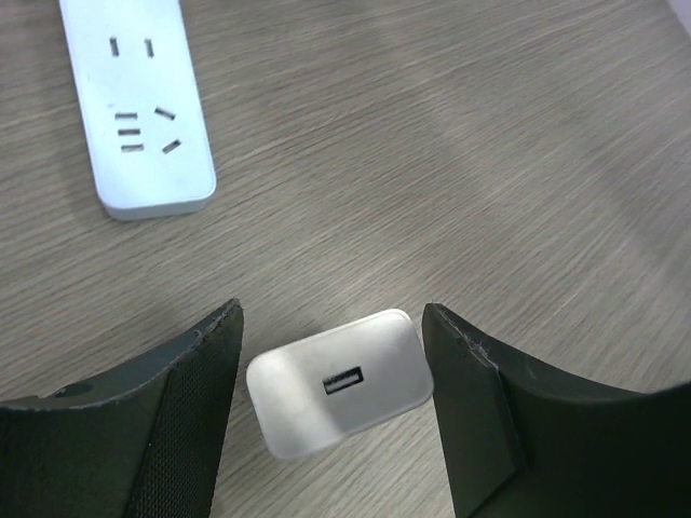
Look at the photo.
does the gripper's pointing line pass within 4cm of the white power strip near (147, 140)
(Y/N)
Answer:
N
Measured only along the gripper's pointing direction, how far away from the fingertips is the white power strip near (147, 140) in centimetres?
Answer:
about 6.2cm
